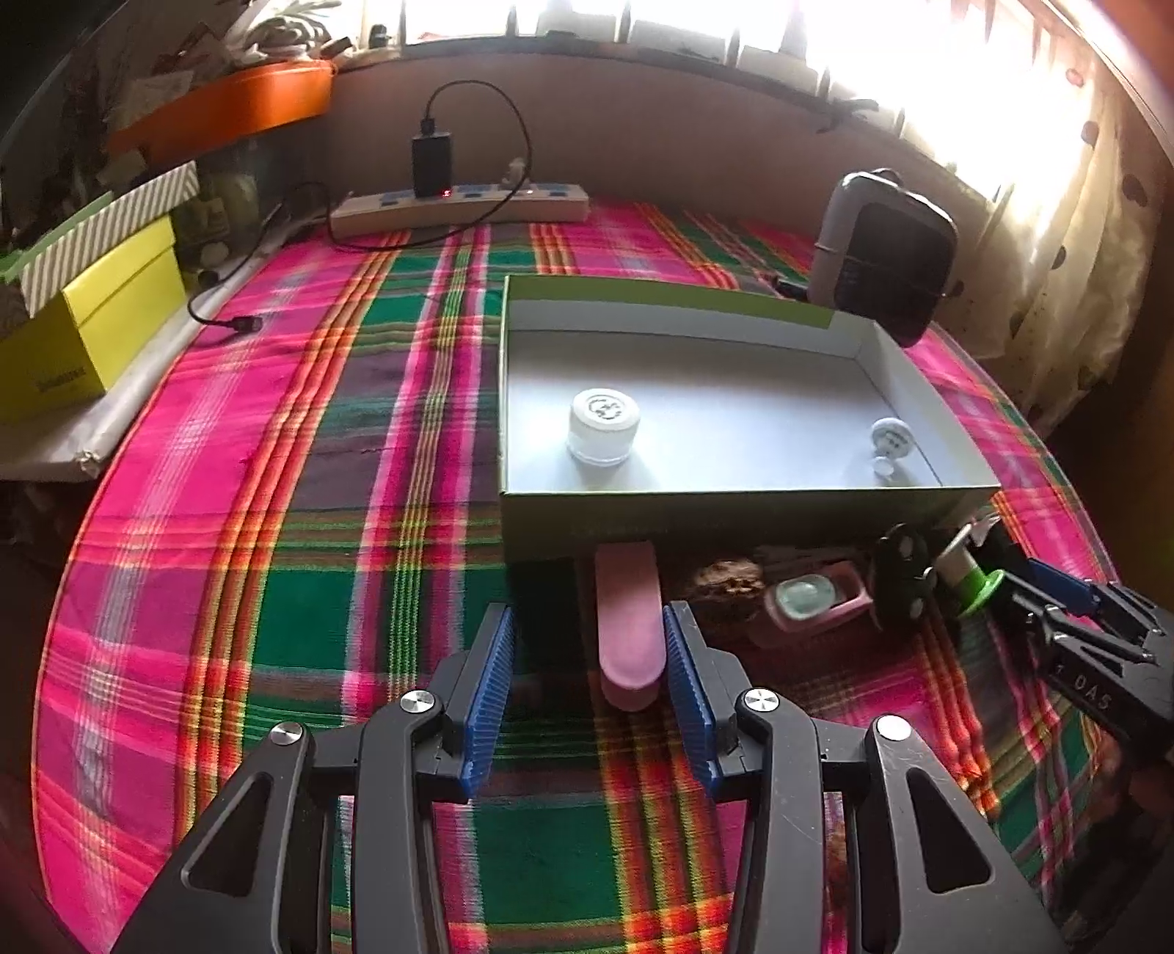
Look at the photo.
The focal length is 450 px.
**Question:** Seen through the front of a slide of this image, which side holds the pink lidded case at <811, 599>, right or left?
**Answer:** right

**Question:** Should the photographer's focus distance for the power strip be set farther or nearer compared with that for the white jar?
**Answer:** farther

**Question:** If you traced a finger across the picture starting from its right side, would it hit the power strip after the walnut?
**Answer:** yes

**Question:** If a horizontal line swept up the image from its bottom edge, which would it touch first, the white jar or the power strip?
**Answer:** the white jar

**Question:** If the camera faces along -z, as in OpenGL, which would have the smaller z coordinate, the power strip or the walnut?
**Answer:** the power strip

